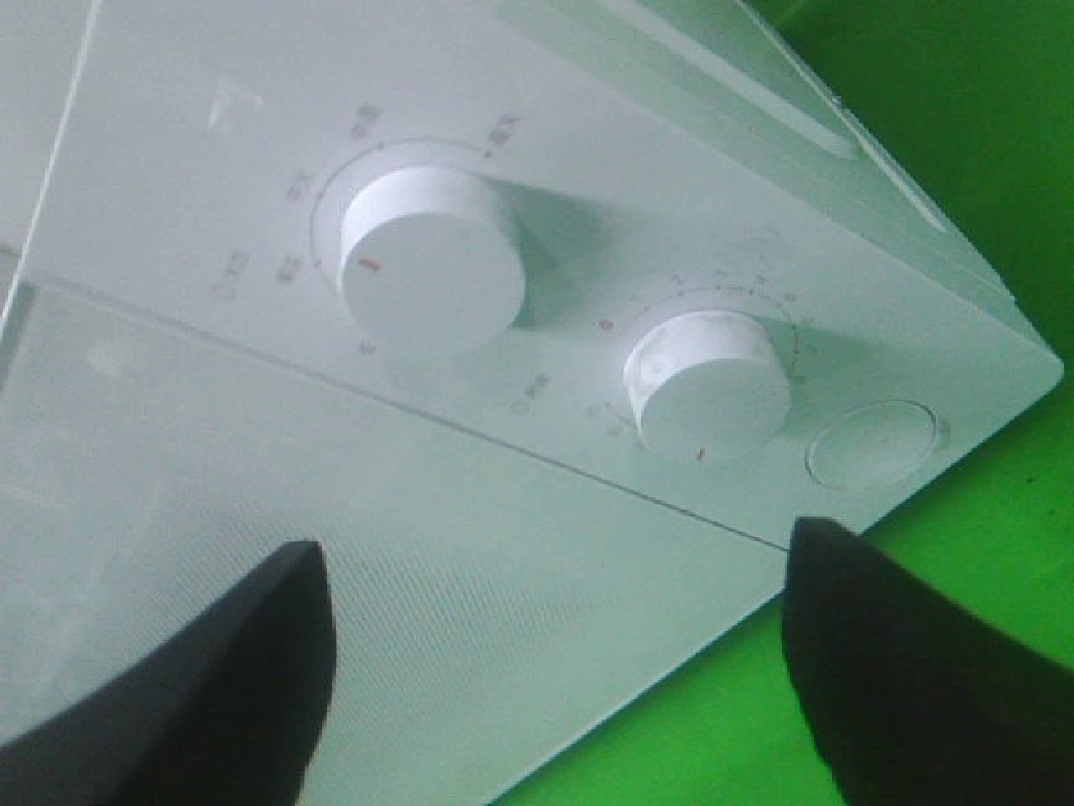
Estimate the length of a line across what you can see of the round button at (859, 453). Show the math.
Actual size ~ 3.3 cm
Edge pixels: (815, 476), (933, 417)
Size in pixels = sqrt((933 - 815)**2 + (476 - 417)**2) = 132 px
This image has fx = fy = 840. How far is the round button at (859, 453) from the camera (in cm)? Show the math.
Distance = focal length * actual size / size in pixels = 840 * 3.3 / 132 = 21.0 cm
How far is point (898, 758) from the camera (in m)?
0.083
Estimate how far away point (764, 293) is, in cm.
18.9
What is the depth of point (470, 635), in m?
0.277
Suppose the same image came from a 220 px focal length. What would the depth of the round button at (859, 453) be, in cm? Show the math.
Distance = focal length * actual size / size in pixels = 220 * 3.3 / 132 = 5.5 cm
